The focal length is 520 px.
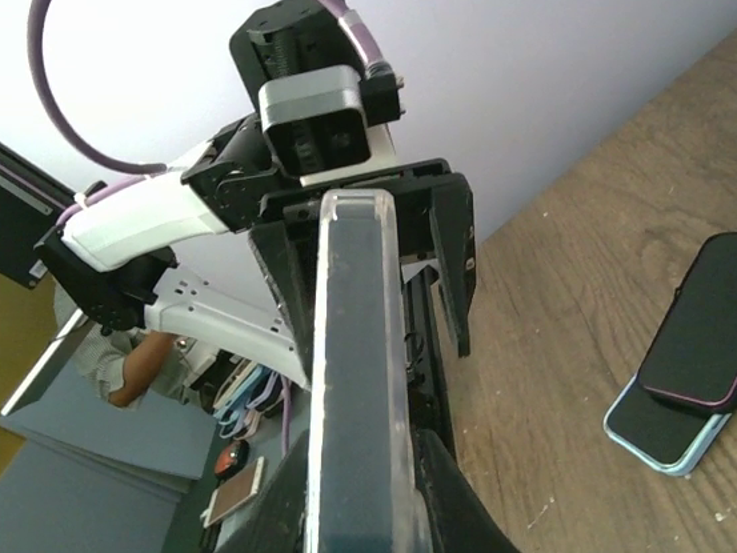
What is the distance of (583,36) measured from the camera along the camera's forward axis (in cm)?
67.4

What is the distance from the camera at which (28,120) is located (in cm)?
73.9

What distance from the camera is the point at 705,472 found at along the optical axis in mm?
349

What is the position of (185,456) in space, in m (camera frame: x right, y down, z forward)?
(-1.232, 1.215, 3.507)

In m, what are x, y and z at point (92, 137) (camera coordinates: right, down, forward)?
(-0.401, -0.201, 0.751)

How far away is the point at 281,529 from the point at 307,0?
291mm

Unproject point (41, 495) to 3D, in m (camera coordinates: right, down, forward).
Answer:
(-1.948, 1.304, 3.090)

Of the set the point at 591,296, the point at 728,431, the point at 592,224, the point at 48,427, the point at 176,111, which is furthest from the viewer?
the point at 48,427

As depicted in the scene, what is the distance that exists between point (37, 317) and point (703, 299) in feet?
12.413

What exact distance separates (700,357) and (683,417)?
4.5 centimetres

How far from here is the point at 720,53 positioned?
59.9cm

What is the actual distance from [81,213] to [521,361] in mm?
456

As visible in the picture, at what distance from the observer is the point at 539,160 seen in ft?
2.517

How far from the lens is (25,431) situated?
126.02 inches

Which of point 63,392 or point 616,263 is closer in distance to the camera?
point 616,263

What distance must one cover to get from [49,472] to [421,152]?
3453 millimetres

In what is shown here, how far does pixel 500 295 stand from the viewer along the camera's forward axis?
0.657 metres

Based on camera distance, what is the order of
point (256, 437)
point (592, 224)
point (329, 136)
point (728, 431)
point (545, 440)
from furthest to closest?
1. point (256, 437)
2. point (592, 224)
3. point (545, 440)
4. point (728, 431)
5. point (329, 136)

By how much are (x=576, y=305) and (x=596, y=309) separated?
0.027 meters

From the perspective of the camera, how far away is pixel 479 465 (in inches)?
20.26

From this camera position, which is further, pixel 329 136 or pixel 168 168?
pixel 168 168

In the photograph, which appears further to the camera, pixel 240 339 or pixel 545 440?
pixel 240 339

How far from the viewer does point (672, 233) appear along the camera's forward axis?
1.626 ft
